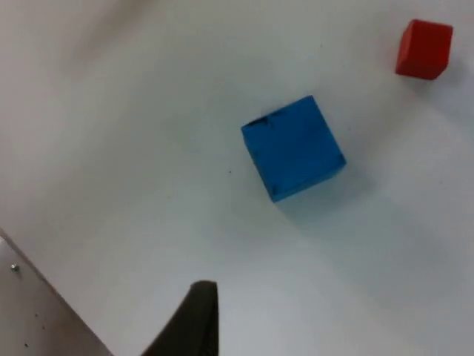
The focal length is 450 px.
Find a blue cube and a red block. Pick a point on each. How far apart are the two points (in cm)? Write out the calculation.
Blue cube: at (292, 147), depth ≈ 27.6 cm
Red block: at (424, 48), depth ≈ 30.1 cm
Difference in the image plane ≈ 11.2 cm
Depth difference = 30.1 − 27.6 = 2.5 cm
Distance = √(difference in the image plane² + depth difference²) = √(11.2² + 2.5²) = 11.5 cm
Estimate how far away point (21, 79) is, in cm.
34.8
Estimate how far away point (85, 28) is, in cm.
35.1
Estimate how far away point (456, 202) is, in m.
0.313
